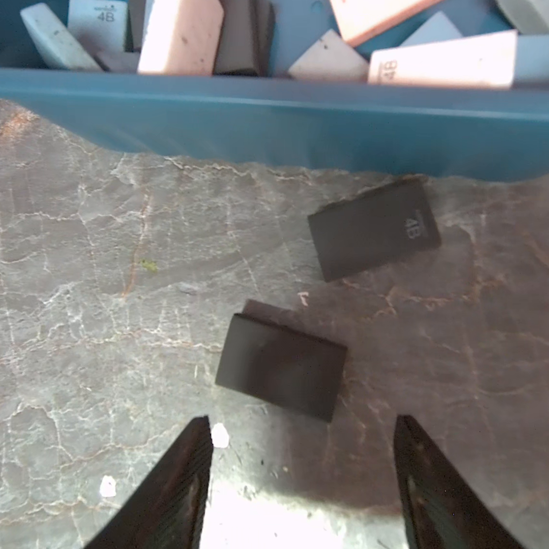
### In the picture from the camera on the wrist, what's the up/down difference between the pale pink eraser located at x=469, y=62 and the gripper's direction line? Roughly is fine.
9 cm up.

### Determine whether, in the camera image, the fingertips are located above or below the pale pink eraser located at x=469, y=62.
Below.

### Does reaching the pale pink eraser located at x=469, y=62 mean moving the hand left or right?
Right.

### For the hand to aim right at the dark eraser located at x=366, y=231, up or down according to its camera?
Up.

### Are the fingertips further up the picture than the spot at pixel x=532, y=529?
Yes.

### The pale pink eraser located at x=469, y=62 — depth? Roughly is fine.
Approximately 10 cm.

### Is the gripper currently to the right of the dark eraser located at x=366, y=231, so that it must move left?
No.

